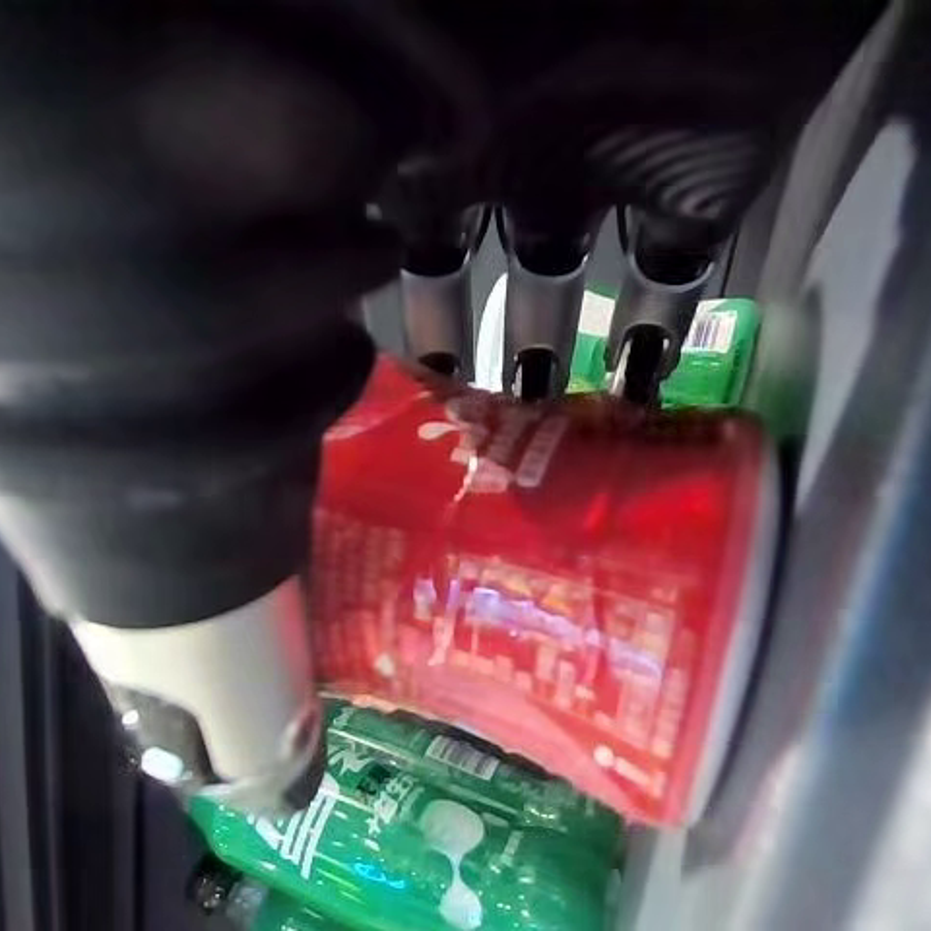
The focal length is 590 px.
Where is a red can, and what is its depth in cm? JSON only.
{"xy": [540, 577], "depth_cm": 8.5}
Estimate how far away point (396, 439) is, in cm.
9.6
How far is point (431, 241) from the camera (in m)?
0.112
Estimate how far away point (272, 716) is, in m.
0.082
